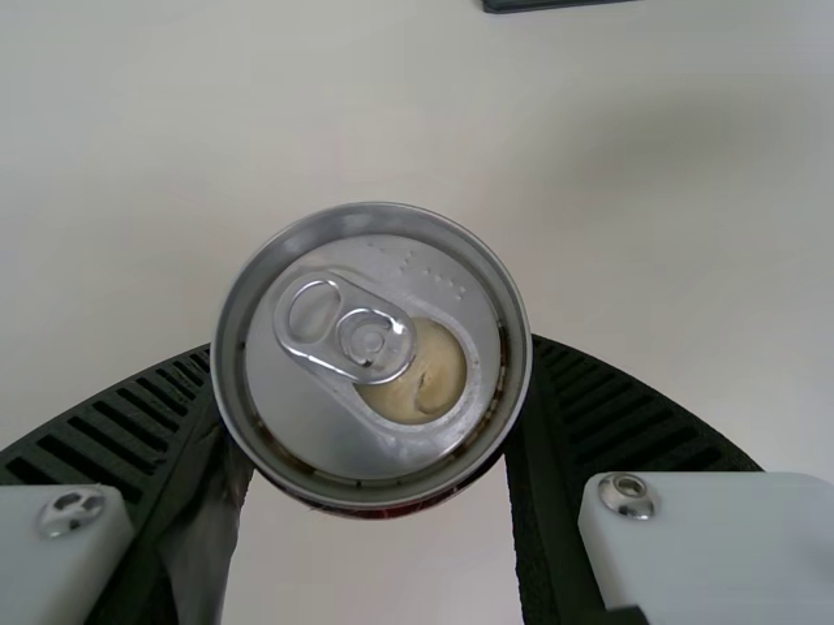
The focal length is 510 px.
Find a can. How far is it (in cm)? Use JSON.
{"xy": [308, 410], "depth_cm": 9.9}
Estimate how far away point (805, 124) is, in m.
0.36
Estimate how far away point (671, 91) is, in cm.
36.5
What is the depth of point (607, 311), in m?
0.31
